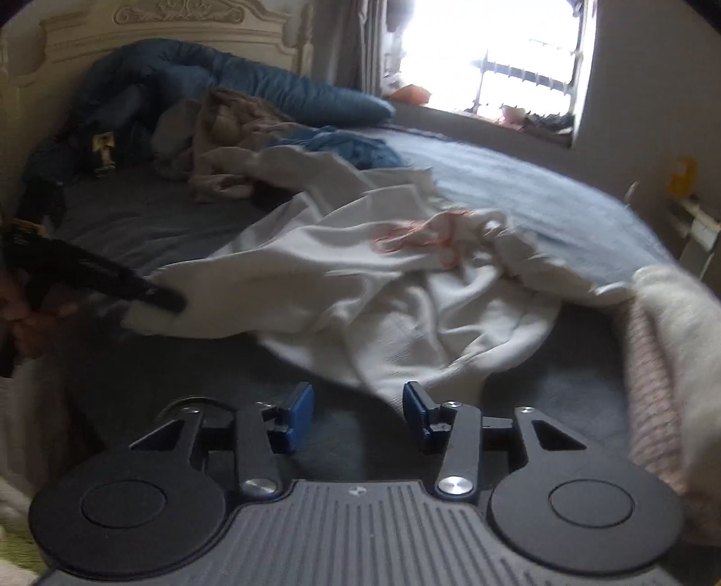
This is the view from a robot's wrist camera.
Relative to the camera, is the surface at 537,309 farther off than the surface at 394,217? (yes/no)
No.

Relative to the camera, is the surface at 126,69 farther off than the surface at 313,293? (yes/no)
Yes.

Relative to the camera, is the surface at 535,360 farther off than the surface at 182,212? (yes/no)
No.

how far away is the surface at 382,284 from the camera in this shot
12.5 in.

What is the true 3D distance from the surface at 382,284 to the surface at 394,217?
8.7 in.

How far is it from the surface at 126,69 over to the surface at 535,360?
54.0 in.

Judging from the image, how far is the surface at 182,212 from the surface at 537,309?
21.4 in.

